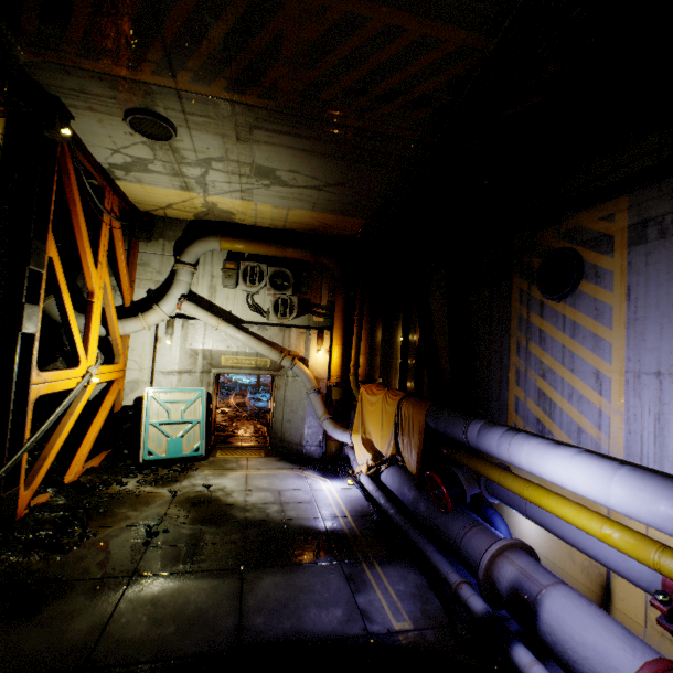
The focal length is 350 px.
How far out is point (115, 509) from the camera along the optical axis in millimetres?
6918

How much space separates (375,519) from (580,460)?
4467 millimetres

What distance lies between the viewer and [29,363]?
230 inches

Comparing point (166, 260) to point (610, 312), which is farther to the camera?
point (166, 260)

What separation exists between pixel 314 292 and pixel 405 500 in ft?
22.8

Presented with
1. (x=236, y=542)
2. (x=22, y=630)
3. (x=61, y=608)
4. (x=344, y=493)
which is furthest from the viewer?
(x=344, y=493)

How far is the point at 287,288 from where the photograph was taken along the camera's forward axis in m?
11.0

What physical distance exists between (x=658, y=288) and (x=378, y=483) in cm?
691

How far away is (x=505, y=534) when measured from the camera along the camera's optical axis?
19.8 ft

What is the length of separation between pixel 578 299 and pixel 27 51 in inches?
333

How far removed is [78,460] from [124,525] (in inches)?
106

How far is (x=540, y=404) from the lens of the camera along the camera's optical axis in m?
5.74

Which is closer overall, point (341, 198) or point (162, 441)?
point (341, 198)

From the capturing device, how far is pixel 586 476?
3577mm

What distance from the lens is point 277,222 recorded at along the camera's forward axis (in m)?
10.7

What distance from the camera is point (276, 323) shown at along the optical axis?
11.5 metres

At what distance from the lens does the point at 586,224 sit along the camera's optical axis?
5148 millimetres

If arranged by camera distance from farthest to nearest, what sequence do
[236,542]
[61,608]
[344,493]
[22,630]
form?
[344,493] > [236,542] > [61,608] > [22,630]

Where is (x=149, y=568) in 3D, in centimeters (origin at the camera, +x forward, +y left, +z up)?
(517, 273, -339)

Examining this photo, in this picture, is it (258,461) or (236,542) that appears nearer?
(236,542)

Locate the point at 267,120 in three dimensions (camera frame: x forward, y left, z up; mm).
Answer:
(5960, 1173, 3657)

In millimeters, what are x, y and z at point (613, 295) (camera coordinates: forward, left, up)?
(4675, -3672, 549)

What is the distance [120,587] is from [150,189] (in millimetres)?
8429
